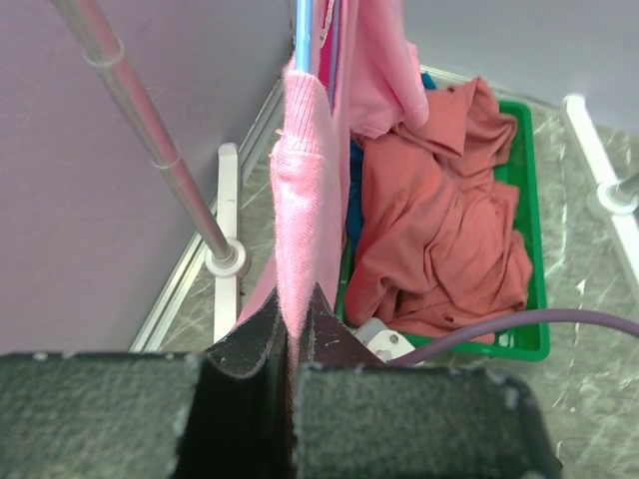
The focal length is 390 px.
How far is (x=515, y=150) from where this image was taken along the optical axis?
1.878 feet

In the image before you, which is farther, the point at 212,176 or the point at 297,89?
the point at 212,176

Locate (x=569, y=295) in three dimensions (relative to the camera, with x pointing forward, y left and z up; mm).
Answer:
(522, -339, -73)

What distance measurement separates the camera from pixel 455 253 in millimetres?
490

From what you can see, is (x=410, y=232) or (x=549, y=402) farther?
(x=549, y=402)

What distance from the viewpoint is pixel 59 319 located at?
40.3 centimetres

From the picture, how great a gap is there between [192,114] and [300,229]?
0.457 metres

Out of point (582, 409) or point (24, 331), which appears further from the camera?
point (582, 409)

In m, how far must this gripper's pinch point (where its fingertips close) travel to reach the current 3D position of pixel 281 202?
0.057

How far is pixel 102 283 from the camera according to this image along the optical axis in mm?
448

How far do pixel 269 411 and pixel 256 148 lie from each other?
1.990ft

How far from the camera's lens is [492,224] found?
51.4 cm

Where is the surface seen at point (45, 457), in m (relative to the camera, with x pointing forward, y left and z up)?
(0.029, 0.020, -0.016)

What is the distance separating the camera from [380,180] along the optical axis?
0.431 meters

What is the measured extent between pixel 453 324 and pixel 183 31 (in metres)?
0.446

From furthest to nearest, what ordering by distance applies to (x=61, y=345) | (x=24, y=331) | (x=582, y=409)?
(x=582, y=409), (x=61, y=345), (x=24, y=331)

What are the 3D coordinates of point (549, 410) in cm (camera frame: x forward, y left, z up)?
(46.9, -28.1, -20.5)

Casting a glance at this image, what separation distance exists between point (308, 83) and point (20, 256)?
1.161 ft

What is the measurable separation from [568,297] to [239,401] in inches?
23.20

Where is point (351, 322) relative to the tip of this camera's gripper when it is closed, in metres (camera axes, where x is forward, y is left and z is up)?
(0.304, -0.045, -0.076)

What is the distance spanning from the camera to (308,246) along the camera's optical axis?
104mm

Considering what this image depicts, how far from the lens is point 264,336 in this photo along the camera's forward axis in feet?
0.294

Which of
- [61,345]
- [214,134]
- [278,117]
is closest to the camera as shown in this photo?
[61,345]

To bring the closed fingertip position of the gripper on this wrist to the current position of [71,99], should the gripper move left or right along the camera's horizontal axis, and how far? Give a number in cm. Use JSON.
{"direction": "left", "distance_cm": 20.3}

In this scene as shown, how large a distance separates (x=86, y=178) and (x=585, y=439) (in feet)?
2.035

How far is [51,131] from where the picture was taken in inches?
12.60

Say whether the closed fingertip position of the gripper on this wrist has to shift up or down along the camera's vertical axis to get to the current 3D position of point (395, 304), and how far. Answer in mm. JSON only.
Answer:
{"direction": "down", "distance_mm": 59}
